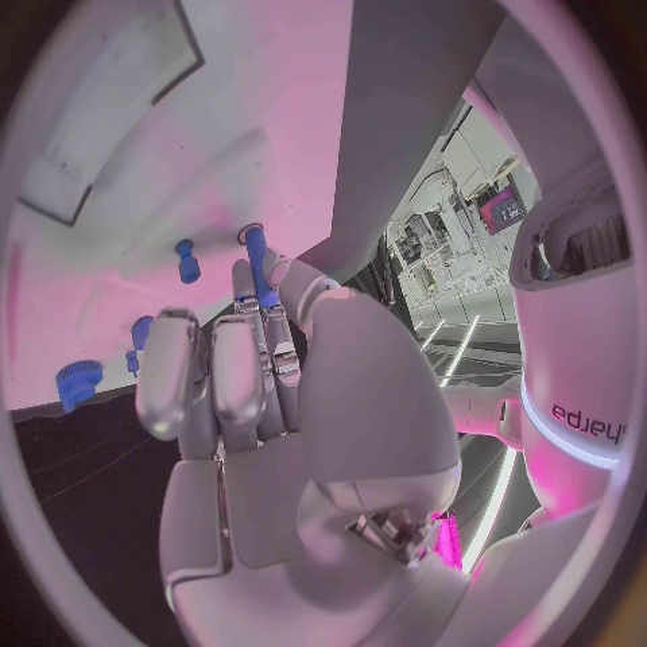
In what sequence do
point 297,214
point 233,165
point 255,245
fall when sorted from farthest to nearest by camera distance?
point 297,214 → point 255,245 → point 233,165

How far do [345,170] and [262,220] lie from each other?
78mm

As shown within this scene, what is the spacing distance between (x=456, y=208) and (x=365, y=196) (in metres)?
2.585

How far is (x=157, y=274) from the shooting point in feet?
0.309

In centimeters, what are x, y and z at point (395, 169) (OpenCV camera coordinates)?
(9.0, -14.1, 16.8)

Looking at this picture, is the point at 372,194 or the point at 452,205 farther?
the point at 452,205

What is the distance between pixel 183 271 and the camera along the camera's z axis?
0.087 m

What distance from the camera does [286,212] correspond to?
13.7 centimetres

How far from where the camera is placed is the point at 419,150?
6.07 inches

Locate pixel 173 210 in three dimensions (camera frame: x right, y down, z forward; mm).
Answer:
(-75, -47, 70)

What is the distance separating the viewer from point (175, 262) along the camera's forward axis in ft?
0.323

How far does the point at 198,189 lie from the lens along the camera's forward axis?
0.071m

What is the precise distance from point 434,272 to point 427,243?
45.1cm

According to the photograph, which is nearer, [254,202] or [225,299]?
[254,202]

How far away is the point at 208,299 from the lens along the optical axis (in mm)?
173

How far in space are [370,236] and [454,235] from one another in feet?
8.236

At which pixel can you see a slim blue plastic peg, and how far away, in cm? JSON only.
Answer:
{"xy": [256, 267], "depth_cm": 12.3}

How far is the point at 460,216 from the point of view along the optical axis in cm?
175.7
